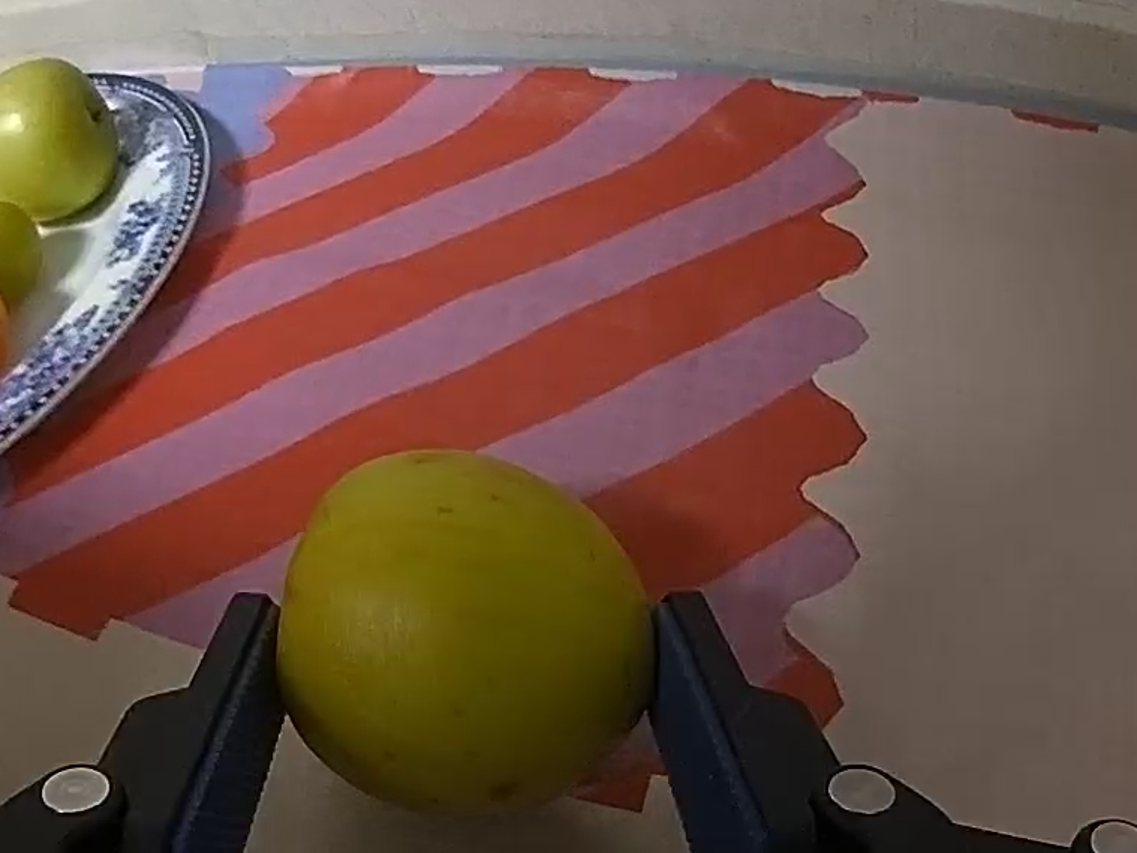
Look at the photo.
- the larger yellow-green fruit seen at (465, 628) width across: 4.5 cm
